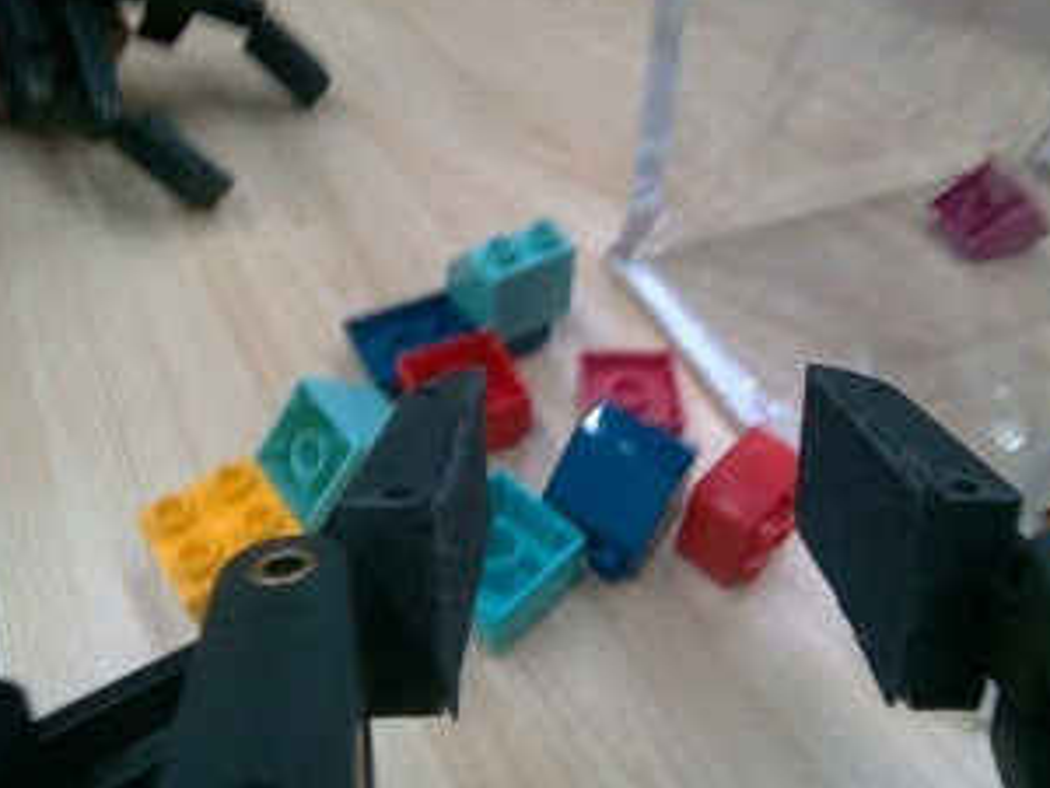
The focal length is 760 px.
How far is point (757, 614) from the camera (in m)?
0.208
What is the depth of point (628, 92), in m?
0.407
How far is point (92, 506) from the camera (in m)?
0.217
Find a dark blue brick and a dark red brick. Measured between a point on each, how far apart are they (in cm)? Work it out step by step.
Dark blue brick: pixel (624, 485), depth ≈ 20.3 cm
Dark red brick: pixel (992, 215), depth ≈ 32.4 cm
Difference across the image ≈ 19.0 cm
Depth difference = 32.4 − 20.3 = 12.1 cm
Straight-line distance = √(difference across the image² + depth difference²) = √(19.0² + 12.1²) = 22.5 cm
